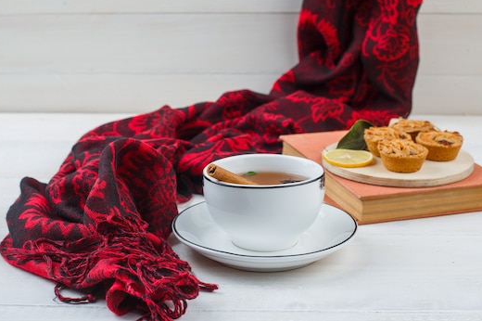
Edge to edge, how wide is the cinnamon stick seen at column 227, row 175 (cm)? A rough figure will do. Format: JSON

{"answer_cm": 1}

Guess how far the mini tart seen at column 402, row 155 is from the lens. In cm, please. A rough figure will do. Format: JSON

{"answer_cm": 101}

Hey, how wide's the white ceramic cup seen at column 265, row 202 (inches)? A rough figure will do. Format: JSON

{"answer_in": 4}

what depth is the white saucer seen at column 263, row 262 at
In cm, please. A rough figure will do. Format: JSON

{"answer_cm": 85}

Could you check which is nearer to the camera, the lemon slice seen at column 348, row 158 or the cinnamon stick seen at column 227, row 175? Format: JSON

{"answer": "cinnamon stick"}

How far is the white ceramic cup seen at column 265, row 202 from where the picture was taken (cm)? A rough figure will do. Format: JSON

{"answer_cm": 84}

